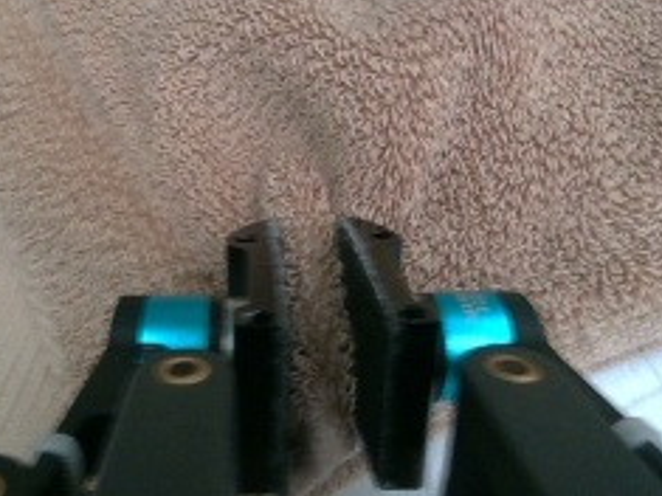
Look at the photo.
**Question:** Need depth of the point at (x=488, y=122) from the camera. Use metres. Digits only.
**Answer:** 0.112

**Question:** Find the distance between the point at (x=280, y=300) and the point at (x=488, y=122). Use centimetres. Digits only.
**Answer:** 5.4

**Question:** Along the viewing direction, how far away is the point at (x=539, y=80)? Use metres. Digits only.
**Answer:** 0.118

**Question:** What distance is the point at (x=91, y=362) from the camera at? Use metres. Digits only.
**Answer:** 0.087

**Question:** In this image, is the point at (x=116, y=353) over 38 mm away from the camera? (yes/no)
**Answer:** yes

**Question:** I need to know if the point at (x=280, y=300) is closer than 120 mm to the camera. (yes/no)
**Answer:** yes

